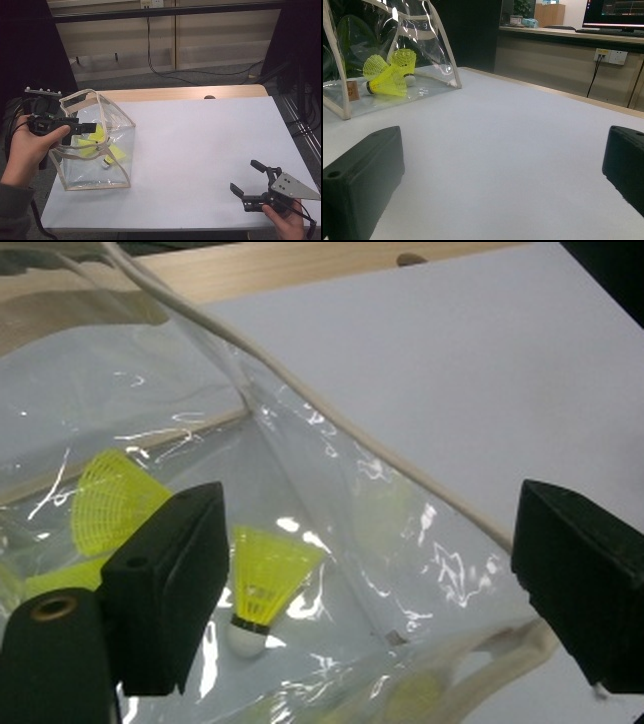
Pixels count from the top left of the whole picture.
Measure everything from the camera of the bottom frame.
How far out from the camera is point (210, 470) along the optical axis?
348mm

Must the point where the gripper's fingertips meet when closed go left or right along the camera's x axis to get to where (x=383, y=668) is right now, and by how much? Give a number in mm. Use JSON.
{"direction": "right", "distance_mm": 32}

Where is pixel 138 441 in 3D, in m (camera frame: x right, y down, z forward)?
(-0.144, -0.032, 0.343)

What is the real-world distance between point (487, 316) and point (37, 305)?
1.520 feet

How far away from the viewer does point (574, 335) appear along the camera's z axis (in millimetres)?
542

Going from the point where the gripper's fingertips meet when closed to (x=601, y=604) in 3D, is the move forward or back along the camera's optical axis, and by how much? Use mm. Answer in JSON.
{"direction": "back", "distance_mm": 41}

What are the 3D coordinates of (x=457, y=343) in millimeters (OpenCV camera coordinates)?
(152, -157, 486)

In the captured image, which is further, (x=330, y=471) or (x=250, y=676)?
(x=330, y=471)

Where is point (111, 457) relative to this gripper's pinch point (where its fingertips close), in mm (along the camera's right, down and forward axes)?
(-143, -23, 160)

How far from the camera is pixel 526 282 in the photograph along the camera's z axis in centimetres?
56.8

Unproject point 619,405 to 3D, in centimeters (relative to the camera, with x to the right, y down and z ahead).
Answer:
(34.6, -9.0, 50.0)

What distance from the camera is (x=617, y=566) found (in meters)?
0.069

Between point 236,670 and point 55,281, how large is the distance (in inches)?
9.92

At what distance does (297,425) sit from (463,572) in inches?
7.49

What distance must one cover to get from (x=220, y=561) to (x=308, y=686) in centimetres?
23.6

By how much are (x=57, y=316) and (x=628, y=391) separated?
1.915 ft

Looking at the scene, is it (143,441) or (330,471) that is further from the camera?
(330,471)

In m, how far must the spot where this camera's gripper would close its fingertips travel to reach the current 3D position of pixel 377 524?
0.253

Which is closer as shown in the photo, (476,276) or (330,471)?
(330,471)

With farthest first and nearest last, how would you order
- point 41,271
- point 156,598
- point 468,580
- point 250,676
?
1. point 468,580
2. point 250,676
3. point 41,271
4. point 156,598

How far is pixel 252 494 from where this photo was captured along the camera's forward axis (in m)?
0.347

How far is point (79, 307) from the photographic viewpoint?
23.9 cm

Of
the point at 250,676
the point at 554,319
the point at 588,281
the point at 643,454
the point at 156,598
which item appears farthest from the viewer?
the point at 588,281

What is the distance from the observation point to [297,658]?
302mm

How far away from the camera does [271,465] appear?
36.4 cm

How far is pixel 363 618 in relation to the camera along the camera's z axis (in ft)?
1.056

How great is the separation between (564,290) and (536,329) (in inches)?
4.21
